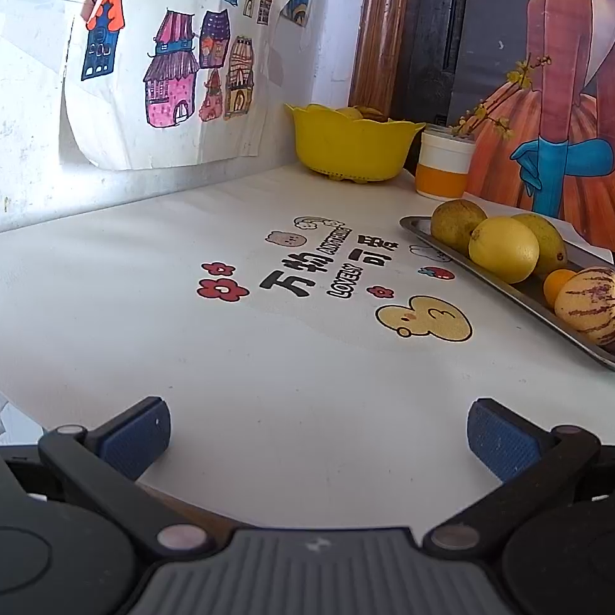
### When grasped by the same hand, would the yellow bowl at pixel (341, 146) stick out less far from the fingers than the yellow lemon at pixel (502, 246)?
no

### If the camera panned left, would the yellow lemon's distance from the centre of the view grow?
yes

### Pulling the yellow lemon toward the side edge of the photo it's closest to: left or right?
right

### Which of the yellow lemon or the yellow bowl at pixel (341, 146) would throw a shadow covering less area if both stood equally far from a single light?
the yellow lemon

